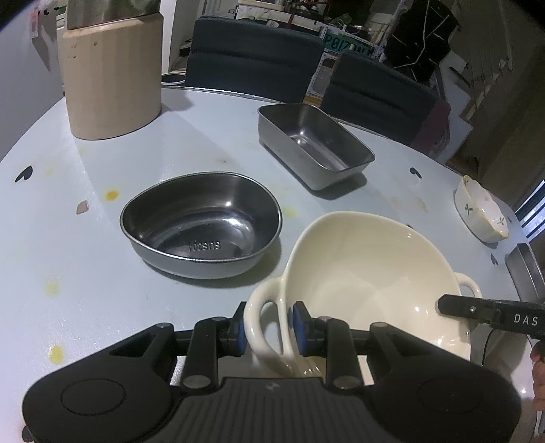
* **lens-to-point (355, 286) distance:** 0.206 m.
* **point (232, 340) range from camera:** 0.101 m.
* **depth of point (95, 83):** 0.187 m.
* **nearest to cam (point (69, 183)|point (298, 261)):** Point (298, 261).
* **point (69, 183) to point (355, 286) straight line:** 0.307 m.
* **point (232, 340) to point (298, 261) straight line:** 0.078 m.
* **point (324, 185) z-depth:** 0.266 m.
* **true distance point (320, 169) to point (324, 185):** 0.027 m.
